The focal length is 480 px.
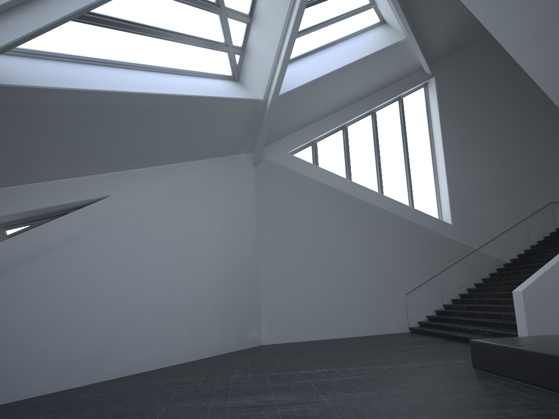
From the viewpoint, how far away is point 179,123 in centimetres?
1119

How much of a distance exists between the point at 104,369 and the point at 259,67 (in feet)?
28.1

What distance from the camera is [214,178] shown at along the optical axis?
43.9 feet

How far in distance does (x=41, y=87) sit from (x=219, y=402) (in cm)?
547

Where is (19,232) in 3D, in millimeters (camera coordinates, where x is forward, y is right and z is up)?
(8732, -4692, -418)

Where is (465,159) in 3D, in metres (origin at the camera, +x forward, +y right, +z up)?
(18.72, 7.19, 1.93)

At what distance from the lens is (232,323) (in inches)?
524

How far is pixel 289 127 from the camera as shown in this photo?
1588cm

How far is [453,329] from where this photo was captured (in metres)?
13.9

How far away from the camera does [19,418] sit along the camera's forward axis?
6371 mm

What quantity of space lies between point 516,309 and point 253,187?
8.30 metres

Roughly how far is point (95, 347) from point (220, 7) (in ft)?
26.2

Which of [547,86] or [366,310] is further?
[366,310]

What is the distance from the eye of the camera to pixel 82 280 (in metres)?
9.01

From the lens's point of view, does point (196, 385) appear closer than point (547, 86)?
Yes

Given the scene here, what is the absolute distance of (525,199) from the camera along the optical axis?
19435 millimetres

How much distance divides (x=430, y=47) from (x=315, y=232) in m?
8.36

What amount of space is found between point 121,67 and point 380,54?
9.28 m

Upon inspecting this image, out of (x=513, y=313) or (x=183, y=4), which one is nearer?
(x=183, y=4)

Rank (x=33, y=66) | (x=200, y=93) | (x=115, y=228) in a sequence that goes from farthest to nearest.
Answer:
(x=200, y=93) → (x=115, y=228) → (x=33, y=66)

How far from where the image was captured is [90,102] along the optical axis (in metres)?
8.57

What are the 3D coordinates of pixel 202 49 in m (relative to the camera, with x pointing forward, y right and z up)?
(11.99, -1.91, 3.95)

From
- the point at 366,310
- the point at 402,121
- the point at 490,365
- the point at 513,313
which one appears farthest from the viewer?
the point at 402,121
